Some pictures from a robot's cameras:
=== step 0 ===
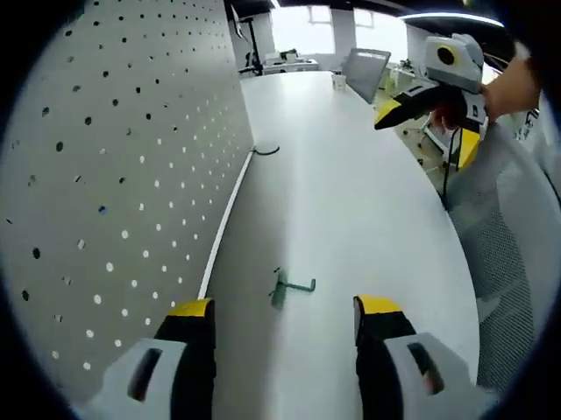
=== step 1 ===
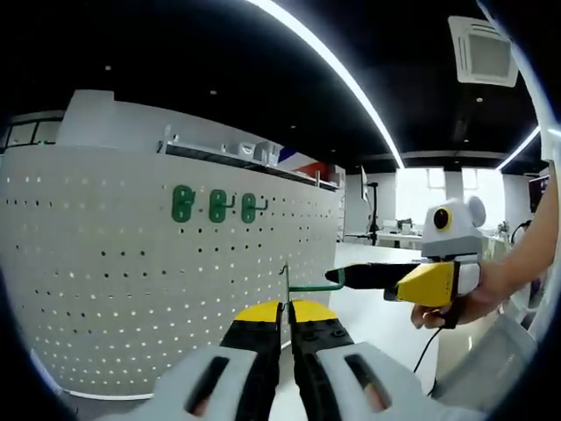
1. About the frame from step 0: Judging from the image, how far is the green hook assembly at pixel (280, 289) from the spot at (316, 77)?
134.2 cm
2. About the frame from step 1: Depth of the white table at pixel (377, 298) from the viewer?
59.2 cm
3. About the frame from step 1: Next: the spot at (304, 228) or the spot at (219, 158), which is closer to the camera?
the spot at (304, 228)
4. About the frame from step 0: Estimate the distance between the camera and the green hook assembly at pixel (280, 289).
18.8 cm
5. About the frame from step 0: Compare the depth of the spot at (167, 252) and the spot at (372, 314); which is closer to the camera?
the spot at (372, 314)
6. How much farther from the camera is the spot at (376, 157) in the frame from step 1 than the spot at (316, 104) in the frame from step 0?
375.6 cm
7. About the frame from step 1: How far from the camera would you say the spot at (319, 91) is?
228.6 cm
